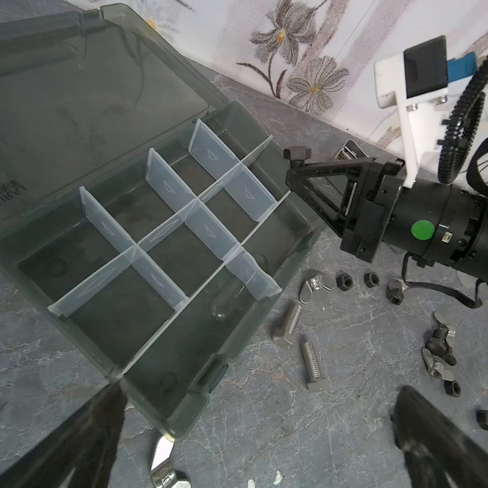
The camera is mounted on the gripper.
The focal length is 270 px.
**Question:** Sideways distance, fingertips to the dark grey organizer box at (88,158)? Measure in centimetres.
**Answer:** 17.8 centimeters to the left

**Question:** Is it an upward or downward move in the gripper's image to point at the dark grey organizer box?
**Answer:** up

**Question:** How much farther forward along the approach axis is the dark grey organizer box than the fingertips? Measure in centimetres.
**Answer:** approximately 23.8 centimeters

